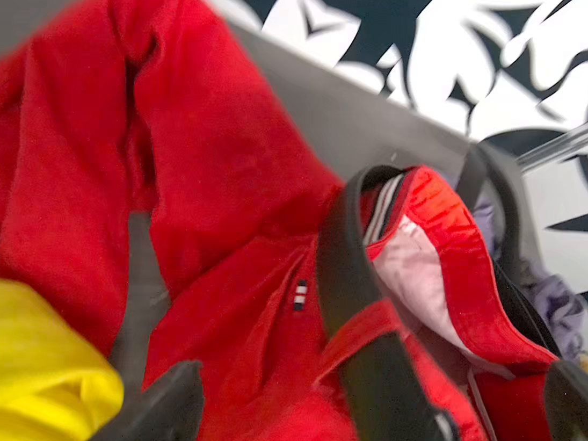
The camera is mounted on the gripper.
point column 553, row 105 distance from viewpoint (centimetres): 59.4
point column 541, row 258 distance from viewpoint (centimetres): 71.9
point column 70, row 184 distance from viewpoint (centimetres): 30.6
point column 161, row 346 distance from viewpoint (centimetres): 30.3
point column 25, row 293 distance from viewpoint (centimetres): 27.3
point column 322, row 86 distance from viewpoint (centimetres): 55.1
